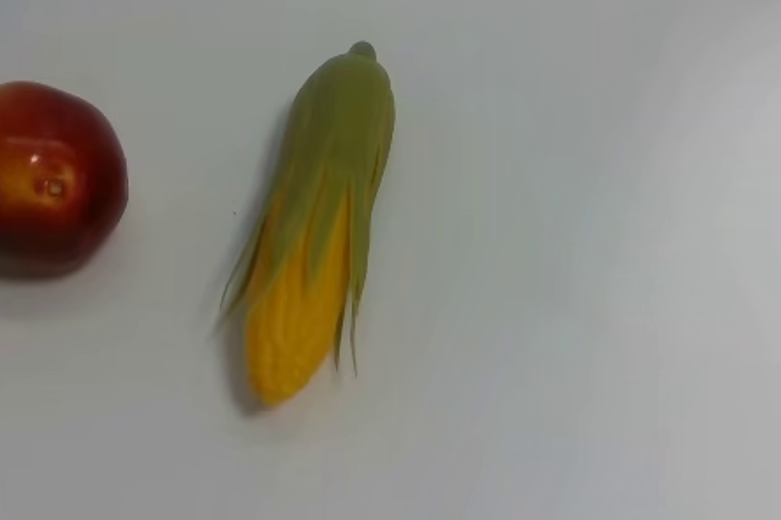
Shove the corn toward the apple: does it go left or right in this picture? Answer: left
From the camera's view, which way should the gripper move to reach the apple: left or right? Answer: left
